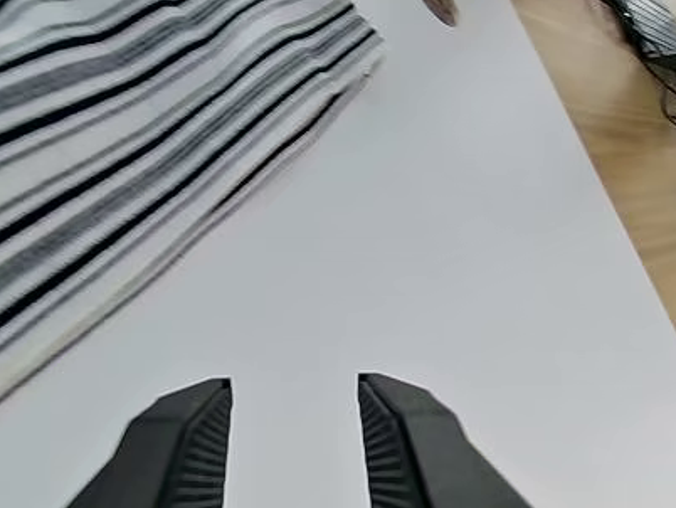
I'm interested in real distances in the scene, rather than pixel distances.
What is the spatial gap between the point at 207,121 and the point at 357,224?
75 millimetres

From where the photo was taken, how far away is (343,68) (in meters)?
0.264

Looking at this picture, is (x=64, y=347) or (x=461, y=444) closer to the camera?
(x=461, y=444)

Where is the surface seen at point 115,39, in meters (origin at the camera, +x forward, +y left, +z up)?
(0.189, 0.078, 0.074)

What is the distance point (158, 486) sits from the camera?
60mm

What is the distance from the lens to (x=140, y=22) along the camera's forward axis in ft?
0.656

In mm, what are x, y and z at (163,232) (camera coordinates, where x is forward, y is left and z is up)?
(169, 58, 7)

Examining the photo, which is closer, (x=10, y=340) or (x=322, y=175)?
(x=10, y=340)

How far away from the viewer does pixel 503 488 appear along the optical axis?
0.205ft

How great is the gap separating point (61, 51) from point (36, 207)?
0.060 m

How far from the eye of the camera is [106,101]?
0.577ft

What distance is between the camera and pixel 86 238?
0.151 m

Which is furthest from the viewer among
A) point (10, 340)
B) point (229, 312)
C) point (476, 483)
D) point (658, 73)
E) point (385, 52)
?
point (658, 73)

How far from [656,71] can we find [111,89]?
2.169 feet

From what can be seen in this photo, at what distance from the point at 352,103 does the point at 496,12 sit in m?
0.222

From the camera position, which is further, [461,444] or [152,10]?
[152,10]

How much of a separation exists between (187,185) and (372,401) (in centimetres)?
12.3

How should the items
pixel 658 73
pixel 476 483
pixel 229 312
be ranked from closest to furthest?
1. pixel 476 483
2. pixel 229 312
3. pixel 658 73

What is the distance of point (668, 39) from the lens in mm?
709

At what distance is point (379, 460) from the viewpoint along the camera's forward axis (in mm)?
79

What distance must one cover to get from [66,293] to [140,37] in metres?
0.105

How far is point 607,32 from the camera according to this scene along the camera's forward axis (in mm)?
596

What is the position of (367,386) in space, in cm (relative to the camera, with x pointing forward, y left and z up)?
(9.3, -0.6, -2.5)
